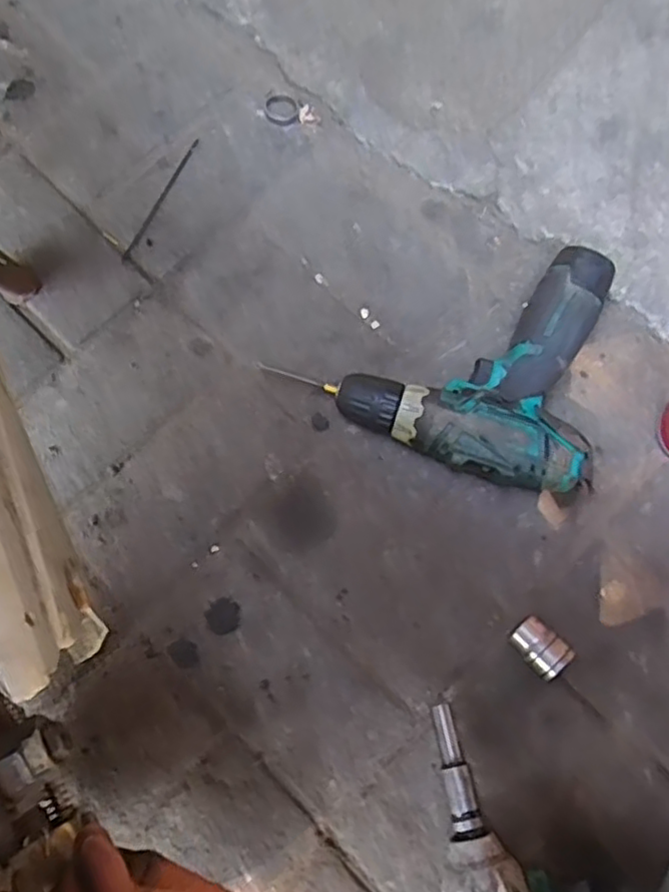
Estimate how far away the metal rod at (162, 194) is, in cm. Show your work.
Edges: (197, 138), (125, 260)
Physical span ~ 12.6 cm
Apparent span = sqrt((197 - 125)**2 + (260 - 138)**2) = 142 px
Focal length ~ 680 px
Distance = focal length * physical span / apparent span = 680 * 12.6 / 142 = 60.3 cm
